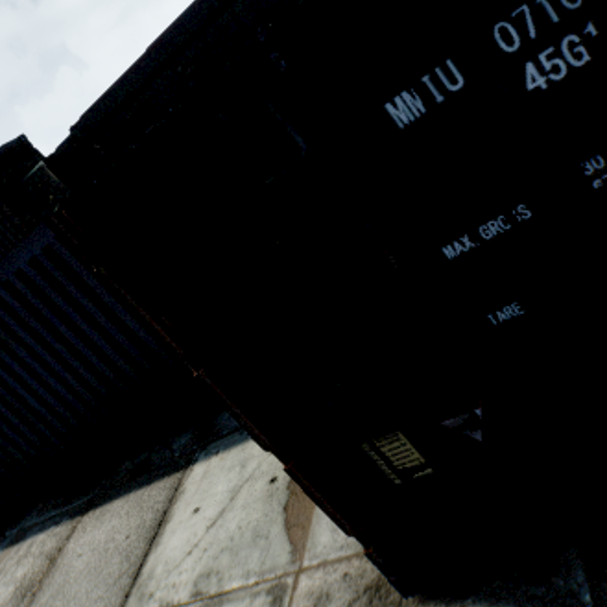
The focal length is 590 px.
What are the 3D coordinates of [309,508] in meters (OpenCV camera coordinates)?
(0.02, 1.56, 4.69)

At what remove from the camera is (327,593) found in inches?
154

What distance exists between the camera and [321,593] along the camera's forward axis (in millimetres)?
3949

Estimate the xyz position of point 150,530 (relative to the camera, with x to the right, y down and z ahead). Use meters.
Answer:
(-1.58, 2.28, 6.10)

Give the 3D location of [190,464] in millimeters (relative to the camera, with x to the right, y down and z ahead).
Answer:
(-1278, 1760, 6661)

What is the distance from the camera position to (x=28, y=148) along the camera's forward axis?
17482mm

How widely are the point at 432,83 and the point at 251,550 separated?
12.9 feet

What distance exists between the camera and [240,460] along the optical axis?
5.98m

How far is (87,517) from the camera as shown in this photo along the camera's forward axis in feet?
24.4

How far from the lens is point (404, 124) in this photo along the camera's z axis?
2.09 m

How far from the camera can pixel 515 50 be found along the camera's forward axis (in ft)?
6.21

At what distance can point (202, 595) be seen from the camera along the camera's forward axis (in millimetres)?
4744

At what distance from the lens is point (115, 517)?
22.6 ft
